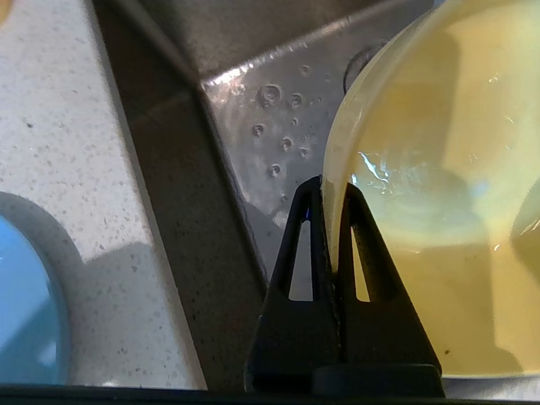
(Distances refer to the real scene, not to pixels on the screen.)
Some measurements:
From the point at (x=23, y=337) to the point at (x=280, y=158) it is 11.7 inches.
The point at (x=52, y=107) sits 10.7 inches from the camera.
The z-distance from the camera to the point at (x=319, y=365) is 2.7 inches.
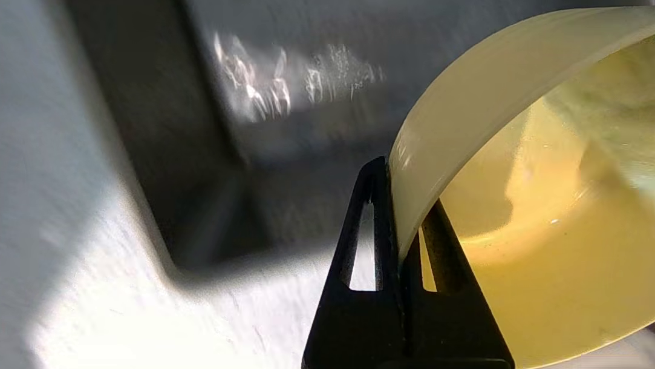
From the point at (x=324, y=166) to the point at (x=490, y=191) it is 8.2 inches.
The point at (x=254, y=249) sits 9.2 inches from the camera.
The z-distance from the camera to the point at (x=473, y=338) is 2.8 inches.
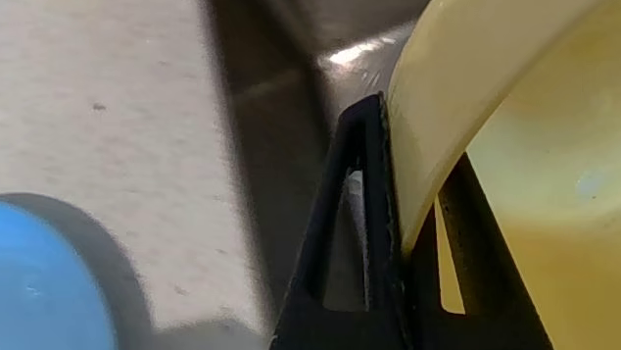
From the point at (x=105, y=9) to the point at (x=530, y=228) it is 11.0 inches.
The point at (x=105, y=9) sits 14.0 inches from the camera.
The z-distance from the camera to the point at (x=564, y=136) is 6.3 inches.
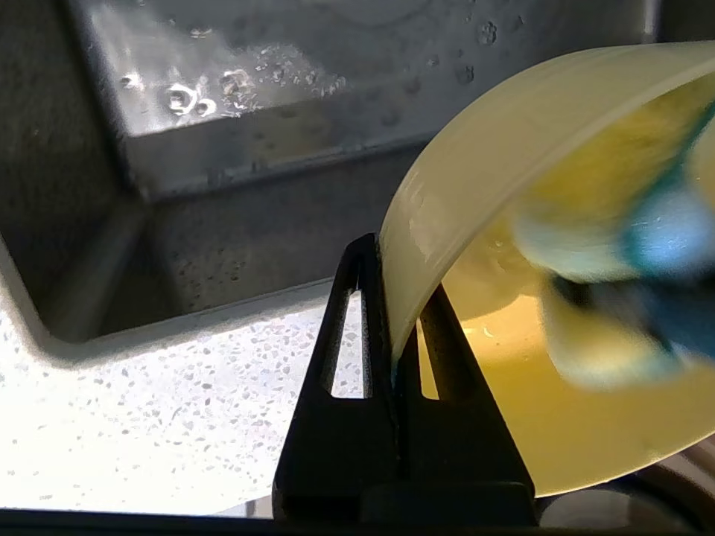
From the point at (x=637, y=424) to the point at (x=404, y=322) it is 4.1 inches.
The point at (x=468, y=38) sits 15.9 inches from the camera.
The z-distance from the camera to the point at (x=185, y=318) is 8.2 inches.
